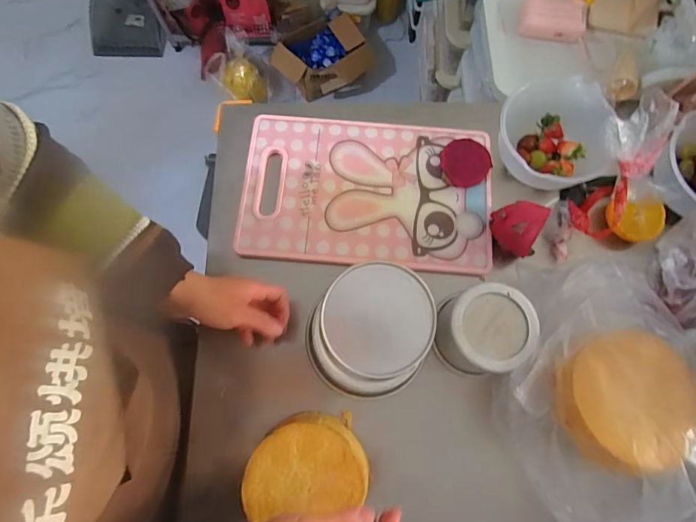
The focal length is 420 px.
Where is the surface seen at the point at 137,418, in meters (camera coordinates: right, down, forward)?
(-0.205, 0.152, 0.421)

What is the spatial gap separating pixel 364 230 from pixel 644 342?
1.146ft

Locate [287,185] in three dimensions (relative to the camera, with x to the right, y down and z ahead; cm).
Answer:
(-8.8, -11.1, 60.9)

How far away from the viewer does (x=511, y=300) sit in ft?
1.574

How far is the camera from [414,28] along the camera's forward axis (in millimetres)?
1454

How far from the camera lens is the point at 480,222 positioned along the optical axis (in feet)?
1.943

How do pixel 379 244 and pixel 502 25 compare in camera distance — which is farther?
pixel 502 25

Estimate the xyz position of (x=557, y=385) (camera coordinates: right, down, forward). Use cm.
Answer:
(22.5, 13.3, 45.0)

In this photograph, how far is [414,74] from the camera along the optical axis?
1515mm

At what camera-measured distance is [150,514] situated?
18.56 inches

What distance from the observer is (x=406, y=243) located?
58.5 centimetres

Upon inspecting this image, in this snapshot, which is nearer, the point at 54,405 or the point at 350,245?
the point at 54,405

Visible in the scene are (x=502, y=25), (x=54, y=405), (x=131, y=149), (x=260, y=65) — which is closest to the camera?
(x=54, y=405)

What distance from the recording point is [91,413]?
11.86 inches

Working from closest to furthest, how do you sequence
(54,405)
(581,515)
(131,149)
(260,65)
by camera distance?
(54,405)
(581,515)
(260,65)
(131,149)

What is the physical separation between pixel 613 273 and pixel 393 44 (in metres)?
1.313

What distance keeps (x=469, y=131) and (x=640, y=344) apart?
362mm

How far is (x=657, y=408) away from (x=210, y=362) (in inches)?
20.98

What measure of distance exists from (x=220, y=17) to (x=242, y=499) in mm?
1478

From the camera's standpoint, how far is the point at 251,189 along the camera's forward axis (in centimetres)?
61.5

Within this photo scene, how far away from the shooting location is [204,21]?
1379 mm

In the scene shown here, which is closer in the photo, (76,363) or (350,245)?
(76,363)

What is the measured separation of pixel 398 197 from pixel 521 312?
0.760 ft
